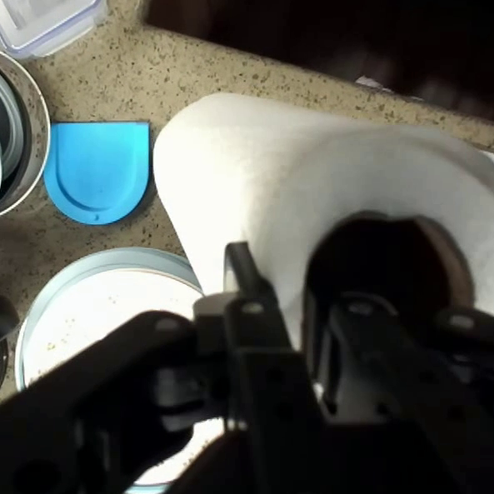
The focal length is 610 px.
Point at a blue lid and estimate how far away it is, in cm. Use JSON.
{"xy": [98, 151], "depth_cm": 61.4}
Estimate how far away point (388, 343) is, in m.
0.112
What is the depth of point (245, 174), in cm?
19.0
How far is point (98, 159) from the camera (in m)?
0.615
